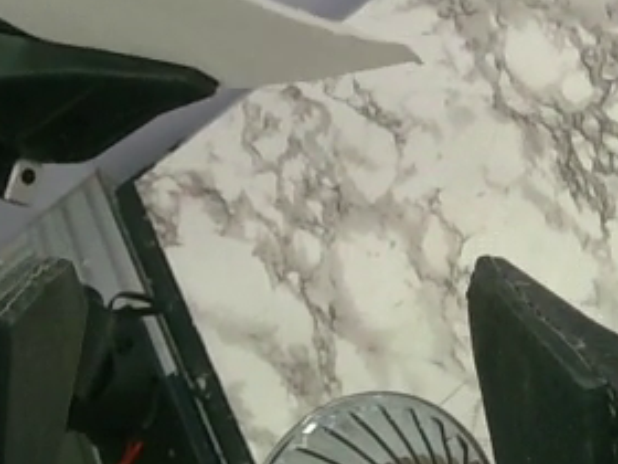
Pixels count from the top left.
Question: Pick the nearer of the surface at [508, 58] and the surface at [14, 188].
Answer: the surface at [14, 188]

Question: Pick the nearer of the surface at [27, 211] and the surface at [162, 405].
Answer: the surface at [162, 405]

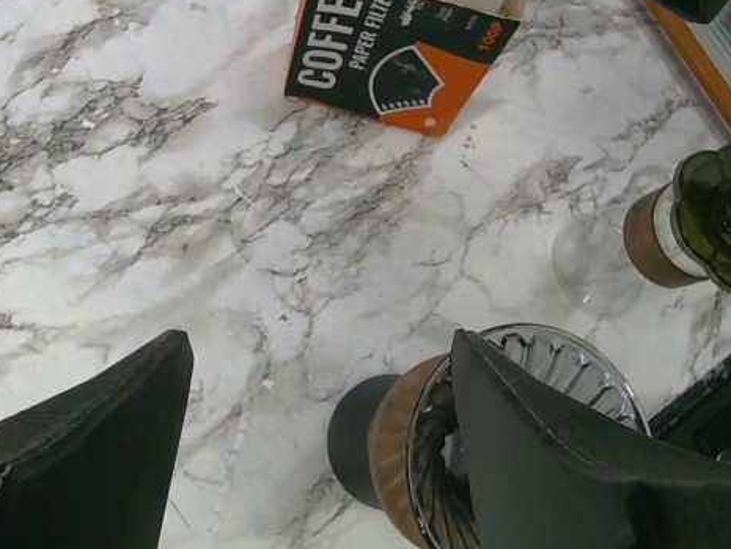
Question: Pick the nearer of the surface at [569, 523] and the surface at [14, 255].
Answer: the surface at [569, 523]

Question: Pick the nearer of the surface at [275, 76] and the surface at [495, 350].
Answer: the surface at [495, 350]

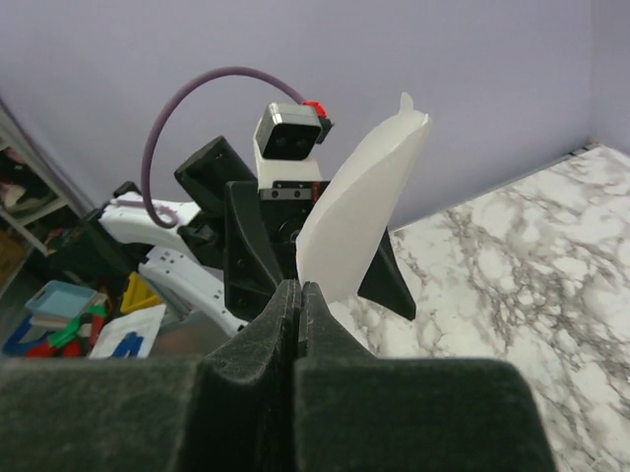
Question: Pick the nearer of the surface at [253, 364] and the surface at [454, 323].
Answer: the surface at [253, 364]

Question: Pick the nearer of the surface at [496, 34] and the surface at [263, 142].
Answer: the surface at [263, 142]

